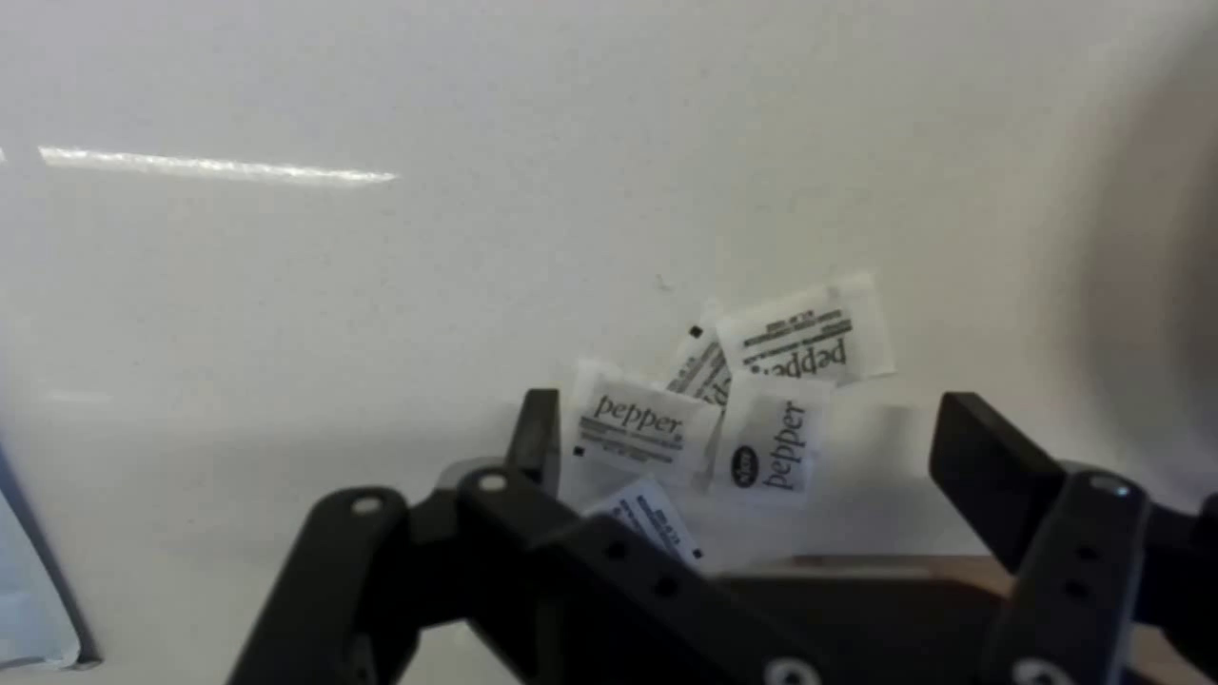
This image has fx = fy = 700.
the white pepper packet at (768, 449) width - 1 inch.
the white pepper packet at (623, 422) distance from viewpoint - 7 inches.
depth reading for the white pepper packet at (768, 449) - 7 inches.
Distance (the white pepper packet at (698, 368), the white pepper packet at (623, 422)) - 1 inch.
